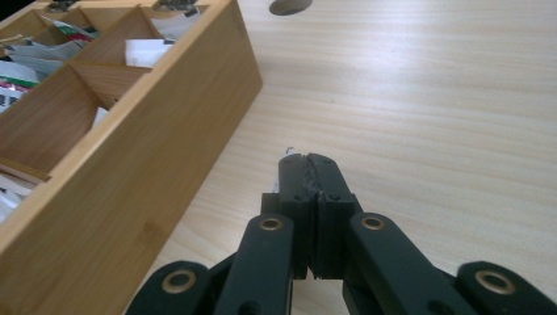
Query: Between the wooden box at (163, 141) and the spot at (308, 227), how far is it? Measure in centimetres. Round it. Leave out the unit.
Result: 11
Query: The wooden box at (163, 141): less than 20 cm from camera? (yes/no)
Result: yes
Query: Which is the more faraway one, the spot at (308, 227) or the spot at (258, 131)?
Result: spot at (258, 131)
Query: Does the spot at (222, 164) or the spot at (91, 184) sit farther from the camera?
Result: spot at (222, 164)
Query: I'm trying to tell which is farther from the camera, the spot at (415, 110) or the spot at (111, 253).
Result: spot at (415, 110)
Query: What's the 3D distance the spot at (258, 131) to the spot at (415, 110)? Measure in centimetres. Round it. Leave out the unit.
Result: 11
